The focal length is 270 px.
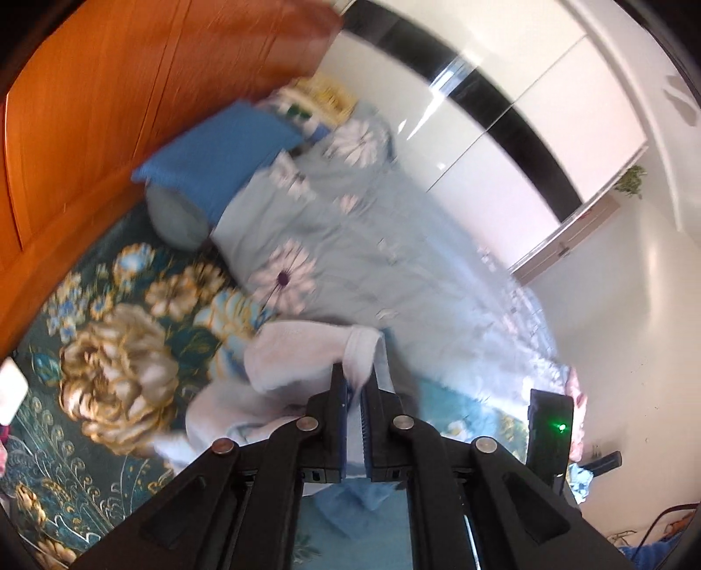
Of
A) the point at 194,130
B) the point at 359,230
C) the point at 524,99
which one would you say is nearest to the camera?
the point at 194,130

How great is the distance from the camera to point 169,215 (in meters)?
0.36

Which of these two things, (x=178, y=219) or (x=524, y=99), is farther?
(x=524, y=99)

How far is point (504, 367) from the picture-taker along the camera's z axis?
0.63 metres

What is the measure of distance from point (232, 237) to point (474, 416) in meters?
0.57

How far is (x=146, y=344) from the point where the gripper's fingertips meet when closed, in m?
0.36

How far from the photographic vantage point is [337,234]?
570 millimetres

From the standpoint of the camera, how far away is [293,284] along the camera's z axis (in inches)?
17.68

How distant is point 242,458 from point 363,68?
55.79 inches

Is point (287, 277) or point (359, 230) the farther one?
point (359, 230)

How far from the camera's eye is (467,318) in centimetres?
68.4

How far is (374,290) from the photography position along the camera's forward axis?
21.32 inches

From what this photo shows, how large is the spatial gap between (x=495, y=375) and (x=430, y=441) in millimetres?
634

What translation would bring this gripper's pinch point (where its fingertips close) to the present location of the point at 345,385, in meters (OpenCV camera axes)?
(-0.001, -0.001, -0.028)

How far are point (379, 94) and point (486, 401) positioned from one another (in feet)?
4.36

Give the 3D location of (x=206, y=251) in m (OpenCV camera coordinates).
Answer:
(-0.268, -0.089, 0.452)

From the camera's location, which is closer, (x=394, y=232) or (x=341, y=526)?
(x=341, y=526)

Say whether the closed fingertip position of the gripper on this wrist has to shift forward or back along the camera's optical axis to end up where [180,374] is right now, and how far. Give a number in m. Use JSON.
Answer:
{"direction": "forward", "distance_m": 0.198}

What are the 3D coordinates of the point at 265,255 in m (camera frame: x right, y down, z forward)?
(-0.142, -0.074, 0.443)

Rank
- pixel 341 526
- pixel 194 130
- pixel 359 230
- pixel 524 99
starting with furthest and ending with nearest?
pixel 524 99, pixel 359 230, pixel 194 130, pixel 341 526

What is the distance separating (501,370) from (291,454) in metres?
0.71

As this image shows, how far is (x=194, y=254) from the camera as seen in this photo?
436 millimetres

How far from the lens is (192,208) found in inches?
14.79

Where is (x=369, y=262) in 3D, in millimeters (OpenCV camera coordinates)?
(47, -78, 579)

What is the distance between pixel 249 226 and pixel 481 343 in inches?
24.15

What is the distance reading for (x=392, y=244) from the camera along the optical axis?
68.2 cm

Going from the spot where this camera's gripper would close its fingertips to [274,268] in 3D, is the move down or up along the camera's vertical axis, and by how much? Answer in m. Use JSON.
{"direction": "up", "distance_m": 0.086}
